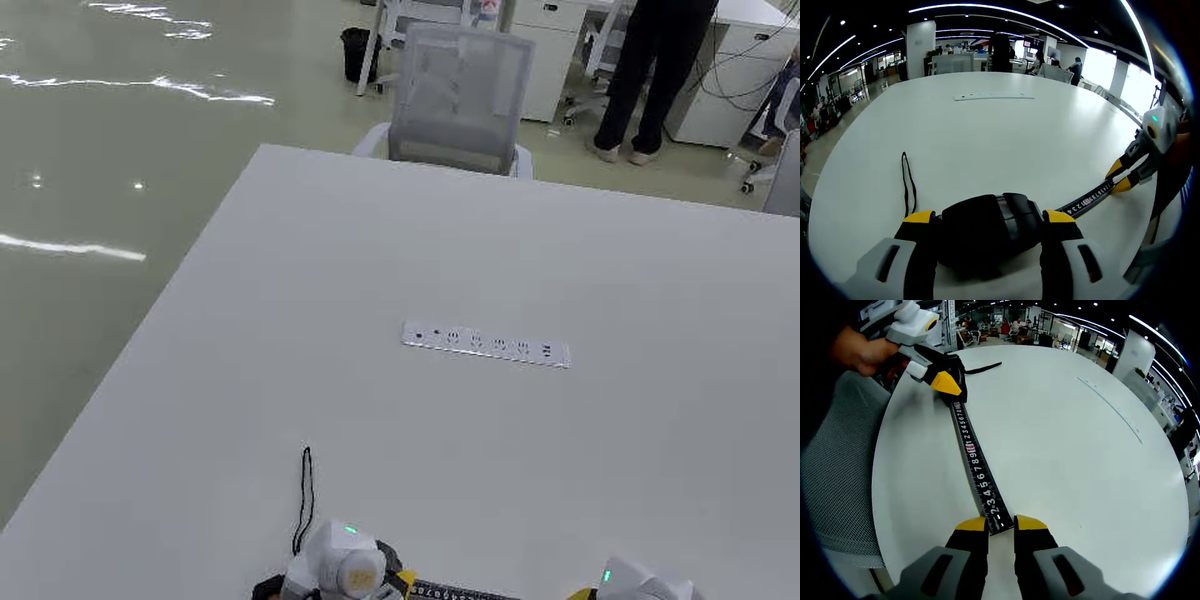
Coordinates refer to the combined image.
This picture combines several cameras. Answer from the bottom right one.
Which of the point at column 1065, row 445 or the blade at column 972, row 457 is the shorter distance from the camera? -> the blade at column 972, row 457
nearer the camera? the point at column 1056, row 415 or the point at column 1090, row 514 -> the point at column 1090, row 514
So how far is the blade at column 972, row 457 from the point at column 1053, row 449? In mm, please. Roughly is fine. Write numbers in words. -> one hundred nine millimetres
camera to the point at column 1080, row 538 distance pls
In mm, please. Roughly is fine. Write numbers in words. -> one hundred eleven millimetres
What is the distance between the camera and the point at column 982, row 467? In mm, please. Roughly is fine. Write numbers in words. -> one hundred forty-one millimetres
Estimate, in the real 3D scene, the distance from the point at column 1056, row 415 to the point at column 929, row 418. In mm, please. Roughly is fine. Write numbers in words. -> two hundred twenty-four millimetres
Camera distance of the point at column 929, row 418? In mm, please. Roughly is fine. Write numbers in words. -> two hundred millimetres
